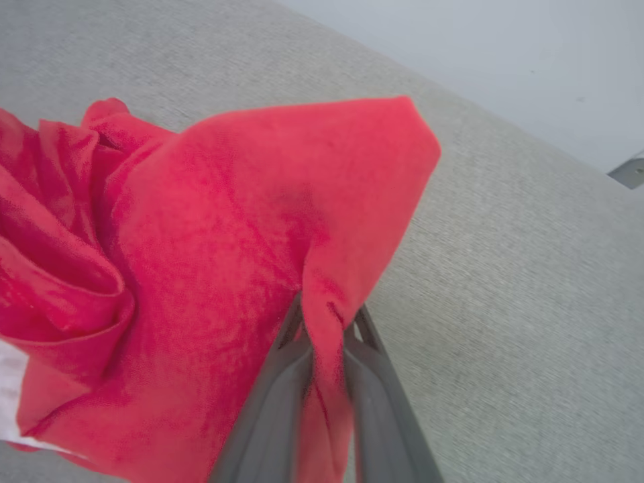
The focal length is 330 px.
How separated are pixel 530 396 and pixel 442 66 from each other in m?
0.40

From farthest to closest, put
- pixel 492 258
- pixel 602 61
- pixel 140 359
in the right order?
pixel 602 61, pixel 492 258, pixel 140 359

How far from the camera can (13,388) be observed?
5.13 inches

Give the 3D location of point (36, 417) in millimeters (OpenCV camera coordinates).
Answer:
(-113, 69, 123)

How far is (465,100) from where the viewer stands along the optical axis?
28.7 centimetres

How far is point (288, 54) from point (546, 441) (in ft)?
1.03

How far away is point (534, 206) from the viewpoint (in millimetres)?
238

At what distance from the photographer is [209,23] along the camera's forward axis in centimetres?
27.7

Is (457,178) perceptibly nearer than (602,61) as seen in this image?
Yes

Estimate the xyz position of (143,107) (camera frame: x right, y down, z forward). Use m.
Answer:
(-0.118, -0.088, 0.225)

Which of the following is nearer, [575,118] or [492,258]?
[492,258]

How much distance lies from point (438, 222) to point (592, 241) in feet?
0.40

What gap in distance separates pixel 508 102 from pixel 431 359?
0.38m

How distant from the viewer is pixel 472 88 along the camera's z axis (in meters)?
0.43

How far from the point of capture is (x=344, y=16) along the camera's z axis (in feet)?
1.43

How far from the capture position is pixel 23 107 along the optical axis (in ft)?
0.71

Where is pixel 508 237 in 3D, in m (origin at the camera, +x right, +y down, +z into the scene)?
(0.124, -0.002, 0.220)

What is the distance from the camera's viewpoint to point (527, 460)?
0.17 m

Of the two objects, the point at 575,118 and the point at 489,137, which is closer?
the point at 489,137

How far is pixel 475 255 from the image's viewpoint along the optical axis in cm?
21.0

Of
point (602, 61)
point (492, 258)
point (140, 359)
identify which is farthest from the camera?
point (602, 61)

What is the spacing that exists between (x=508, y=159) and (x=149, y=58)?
0.902 ft

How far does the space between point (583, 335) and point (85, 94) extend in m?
0.36
